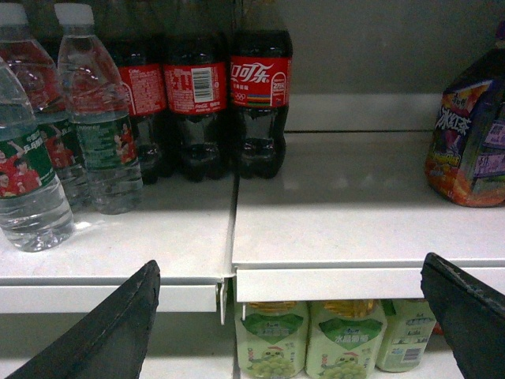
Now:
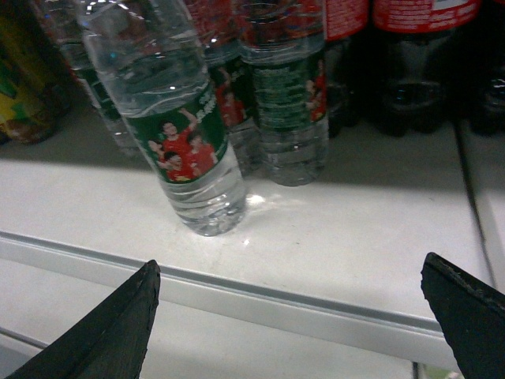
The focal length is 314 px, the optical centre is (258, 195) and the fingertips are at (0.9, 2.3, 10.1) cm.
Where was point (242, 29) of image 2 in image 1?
[67, 101]
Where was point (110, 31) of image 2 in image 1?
out of view
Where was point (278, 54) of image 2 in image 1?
[92, 117]
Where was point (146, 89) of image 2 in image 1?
out of view
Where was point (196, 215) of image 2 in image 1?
[21, 230]
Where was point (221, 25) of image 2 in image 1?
[52, 99]
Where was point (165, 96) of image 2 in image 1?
out of view
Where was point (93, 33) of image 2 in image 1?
out of view
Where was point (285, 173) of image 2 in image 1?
[107, 203]
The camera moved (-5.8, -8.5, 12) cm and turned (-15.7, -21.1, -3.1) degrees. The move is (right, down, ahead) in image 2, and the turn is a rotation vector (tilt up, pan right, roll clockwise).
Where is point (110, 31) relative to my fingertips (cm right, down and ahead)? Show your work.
Same point in image 1: out of view, so can't triangulate
Depth by eye ≈ 15.7 cm
Right of the camera ≈ -7.5 cm
Down from the camera ≈ -8.4 cm
From the fingertips = (right, down, depth) - fingertips = (-7.5, -8.4, 15.7) - (0.9, 2.3, 10.1) = (-8.4, -10.7, 5.6) cm
Between the fingers? no
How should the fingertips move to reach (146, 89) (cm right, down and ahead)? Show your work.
Same point in image 1: out of view, so can't triangulate
Depth by eye ≈ 16.8 cm
Right of the camera = (x - centre x) × depth / focal length = (146 - 258) × 16.8 / 314 = -6.0 cm
Down from the camera = (y - centre y) × depth / focal length = (89 - 195) × 16.8 / 314 = -5.7 cm
From the fingertips = (right, down, depth) - fingertips = (-6.0, -5.7, 16.8) - (0.9, 2.3, 10.1) = (-6.9, -8.0, 6.7) cm
Between the fingers? no
